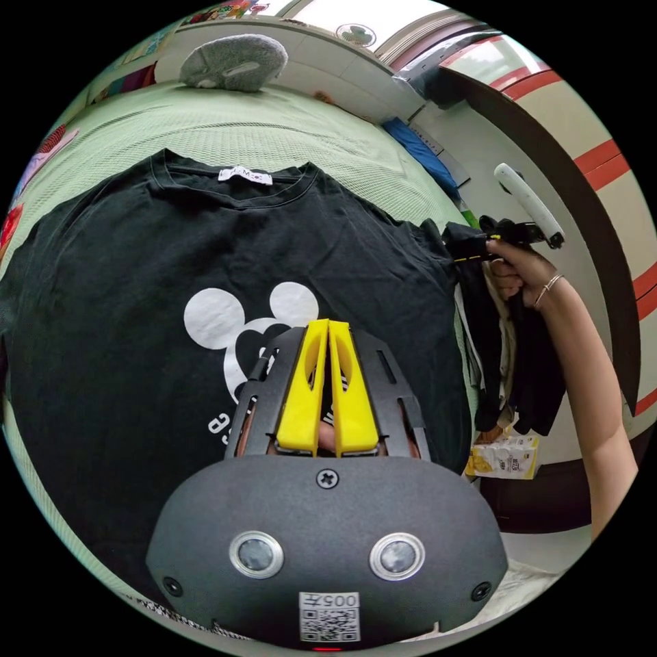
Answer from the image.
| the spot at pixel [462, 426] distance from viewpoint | 27 centimeters |
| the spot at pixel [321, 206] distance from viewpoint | 24 centimeters |
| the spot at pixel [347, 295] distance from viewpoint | 22 centimeters |
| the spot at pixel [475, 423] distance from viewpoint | 30 centimeters |
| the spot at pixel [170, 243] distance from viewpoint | 12 centimeters |
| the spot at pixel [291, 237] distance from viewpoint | 20 centimeters |
